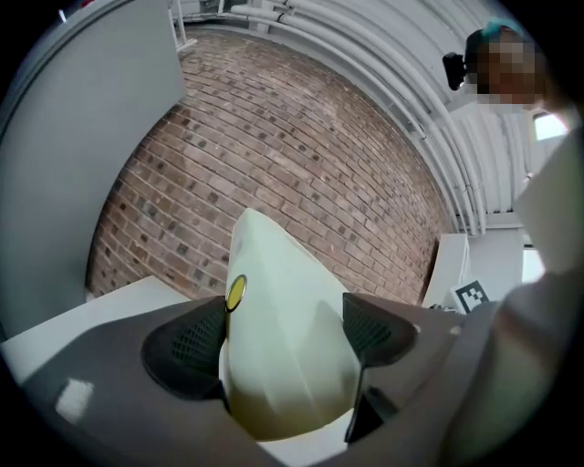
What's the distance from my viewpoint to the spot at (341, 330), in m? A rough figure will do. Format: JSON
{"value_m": 0.08}
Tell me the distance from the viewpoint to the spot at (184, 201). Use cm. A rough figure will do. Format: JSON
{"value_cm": 46}
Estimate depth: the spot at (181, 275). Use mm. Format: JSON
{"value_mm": 446}
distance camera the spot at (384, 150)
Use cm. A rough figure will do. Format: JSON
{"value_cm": 77}
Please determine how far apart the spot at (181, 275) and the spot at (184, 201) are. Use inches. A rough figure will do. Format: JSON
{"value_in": 12}
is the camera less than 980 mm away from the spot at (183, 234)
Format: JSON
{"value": true}
